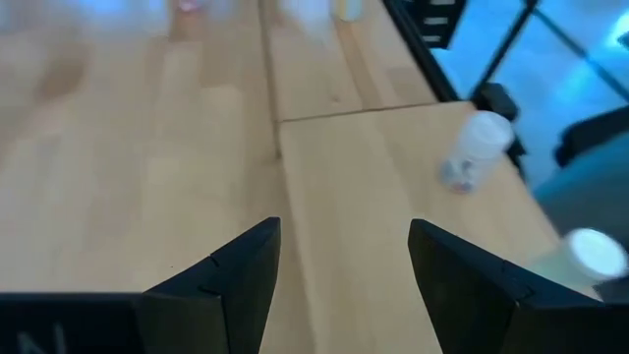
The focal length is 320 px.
From the camera's point of view, is the surface at <167, 45> or the surface at <433, 307> farther away? the surface at <167, 45>
Tell me how far into the scene the surface at <16, 257> sits, measured from the camera. 0.262 meters
Given 0.9 meters, is the surface at <325, 19> nearer the camera than that? yes
